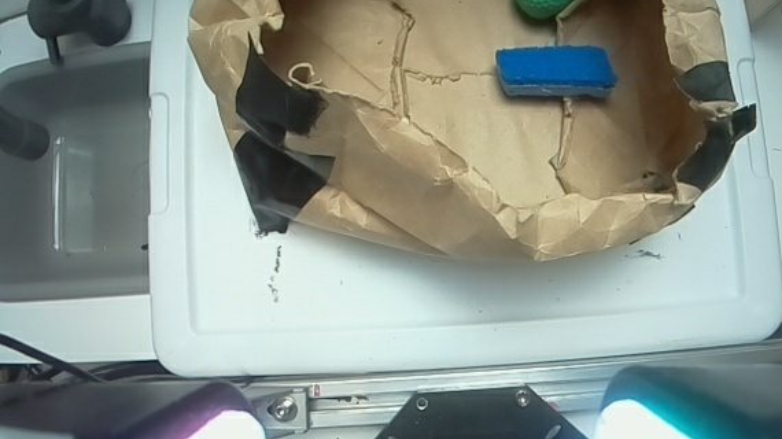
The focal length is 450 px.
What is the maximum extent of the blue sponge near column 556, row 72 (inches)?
Approx. 3.0 inches.
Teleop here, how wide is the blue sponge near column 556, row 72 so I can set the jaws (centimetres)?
Approx. 3.2 centimetres.
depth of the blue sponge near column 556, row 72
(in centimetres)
Approx. 28.5 centimetres.
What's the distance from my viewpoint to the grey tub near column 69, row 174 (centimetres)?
Approx. 31.1 centimetres.
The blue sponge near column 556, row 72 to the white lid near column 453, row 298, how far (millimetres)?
Approx. 159 millimetres.
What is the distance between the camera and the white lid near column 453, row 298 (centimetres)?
Approx. 29.6 centimetres.
